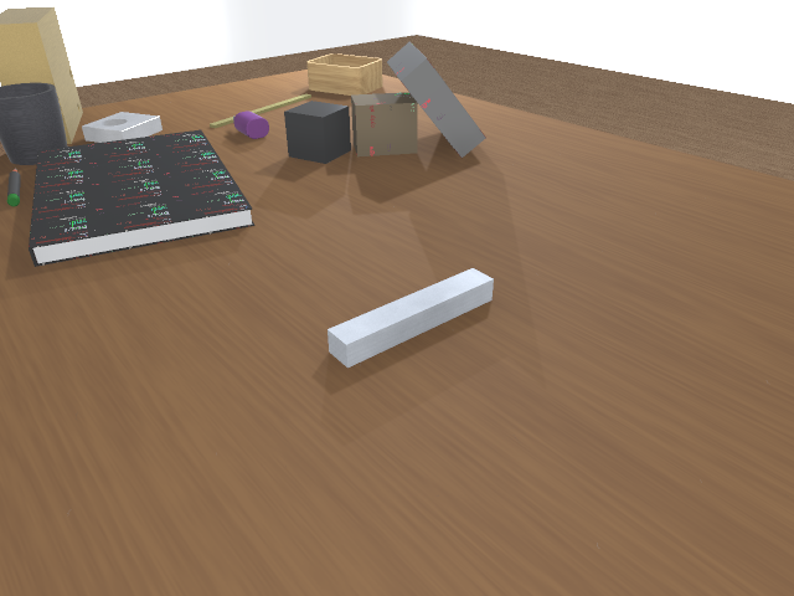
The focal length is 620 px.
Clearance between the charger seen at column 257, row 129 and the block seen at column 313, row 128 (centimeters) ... 6
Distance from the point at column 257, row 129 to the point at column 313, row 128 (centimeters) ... 11
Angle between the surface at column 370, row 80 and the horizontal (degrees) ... 90
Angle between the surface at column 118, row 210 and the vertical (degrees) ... 90
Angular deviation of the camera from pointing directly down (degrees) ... 58
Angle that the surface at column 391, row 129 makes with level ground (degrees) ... 90
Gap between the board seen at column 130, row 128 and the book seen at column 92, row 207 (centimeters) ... 3
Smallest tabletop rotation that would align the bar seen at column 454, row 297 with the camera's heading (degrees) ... 52
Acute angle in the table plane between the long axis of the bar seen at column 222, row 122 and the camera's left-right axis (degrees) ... 55
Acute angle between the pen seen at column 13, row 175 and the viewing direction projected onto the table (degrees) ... 26
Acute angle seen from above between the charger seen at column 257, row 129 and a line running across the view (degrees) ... 55
